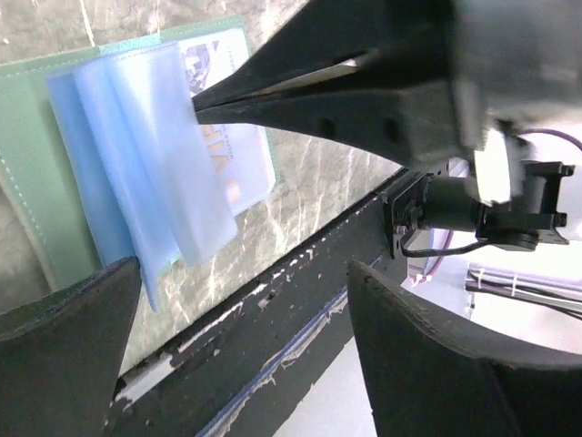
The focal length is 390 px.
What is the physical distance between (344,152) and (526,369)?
0.296 metres

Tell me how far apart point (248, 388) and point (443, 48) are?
0.236 meters

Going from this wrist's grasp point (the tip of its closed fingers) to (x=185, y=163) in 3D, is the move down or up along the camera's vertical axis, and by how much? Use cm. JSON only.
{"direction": "up", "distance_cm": 4.2}

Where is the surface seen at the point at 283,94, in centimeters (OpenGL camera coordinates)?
(-0.3, 4.3, -13.7)

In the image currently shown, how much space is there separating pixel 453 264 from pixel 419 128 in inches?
25.00

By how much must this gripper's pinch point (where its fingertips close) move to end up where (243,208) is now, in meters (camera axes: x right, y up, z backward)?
(-0.009, 0.024, -0.077)

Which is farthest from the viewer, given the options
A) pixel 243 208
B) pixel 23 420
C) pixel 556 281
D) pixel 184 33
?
pixel 556 281

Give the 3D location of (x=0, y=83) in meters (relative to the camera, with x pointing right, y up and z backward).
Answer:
(-0.101, 0.047, -0.128)

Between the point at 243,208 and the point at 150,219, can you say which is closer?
the point at 150,219

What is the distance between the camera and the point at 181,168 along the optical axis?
16.3cm

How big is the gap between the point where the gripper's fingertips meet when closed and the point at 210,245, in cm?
3.8

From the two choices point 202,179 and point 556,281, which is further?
point 556,281

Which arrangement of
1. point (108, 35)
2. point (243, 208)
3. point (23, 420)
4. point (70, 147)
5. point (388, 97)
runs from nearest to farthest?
1. point (23, 420)
2. point (388, 97)
3. point (70, 147)
4. point (108, 35)
5. point (243, 208)

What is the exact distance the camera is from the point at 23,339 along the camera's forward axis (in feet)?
0.236

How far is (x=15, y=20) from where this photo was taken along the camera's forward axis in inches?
5.26

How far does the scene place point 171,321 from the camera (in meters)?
0.207

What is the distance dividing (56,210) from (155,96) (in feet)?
0.196

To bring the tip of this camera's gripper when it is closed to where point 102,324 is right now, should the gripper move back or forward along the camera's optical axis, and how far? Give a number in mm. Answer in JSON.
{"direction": "back", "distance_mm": 39}

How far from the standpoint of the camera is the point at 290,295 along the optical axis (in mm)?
296

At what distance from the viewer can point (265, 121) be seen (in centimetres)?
14.8

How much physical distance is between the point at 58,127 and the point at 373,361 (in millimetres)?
137

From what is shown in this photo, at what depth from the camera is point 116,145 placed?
13.9cm

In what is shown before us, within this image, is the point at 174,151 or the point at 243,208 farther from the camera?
the point at 243,208

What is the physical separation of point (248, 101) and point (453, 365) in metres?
0.114

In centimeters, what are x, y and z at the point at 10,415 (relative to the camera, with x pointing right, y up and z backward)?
(-5.2, -3.7, -6.8)

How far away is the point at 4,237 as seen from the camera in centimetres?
13.8

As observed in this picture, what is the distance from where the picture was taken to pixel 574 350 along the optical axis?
918 millimetres
